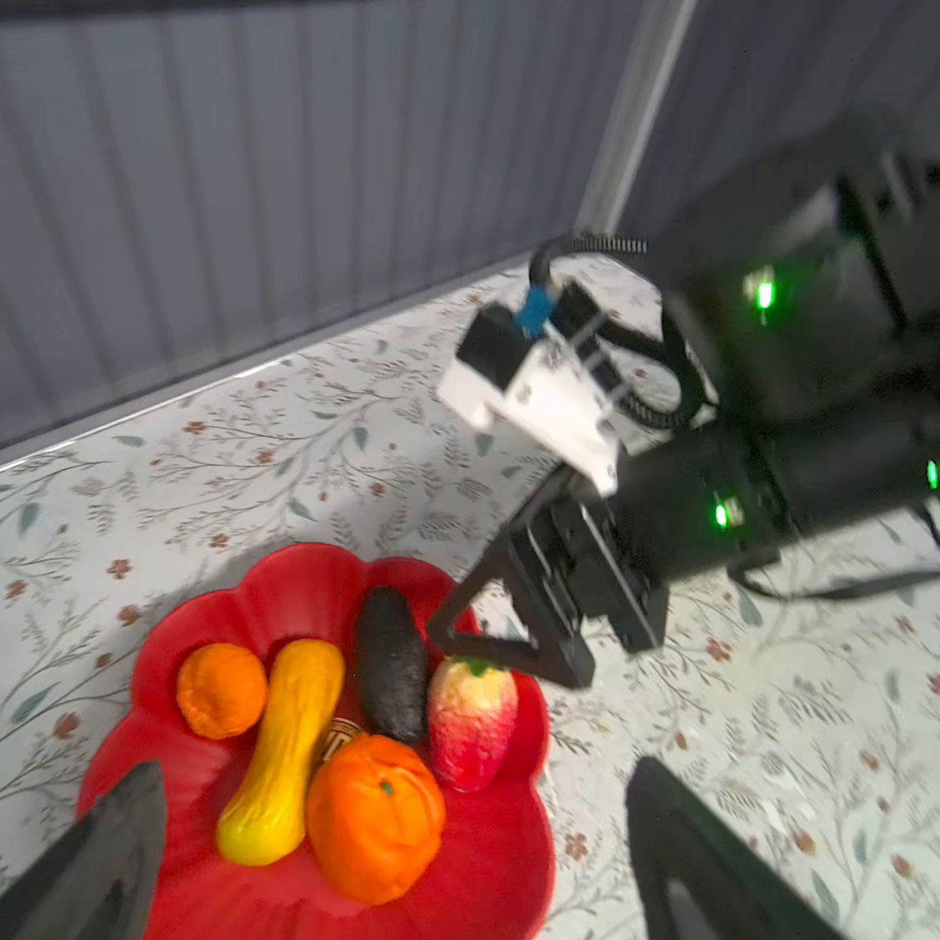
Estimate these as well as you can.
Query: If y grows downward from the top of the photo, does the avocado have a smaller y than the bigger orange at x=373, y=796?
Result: yes
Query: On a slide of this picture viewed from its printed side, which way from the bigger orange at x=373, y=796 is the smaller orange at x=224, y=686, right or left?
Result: left
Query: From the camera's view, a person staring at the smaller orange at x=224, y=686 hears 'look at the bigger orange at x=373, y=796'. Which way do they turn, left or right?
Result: right
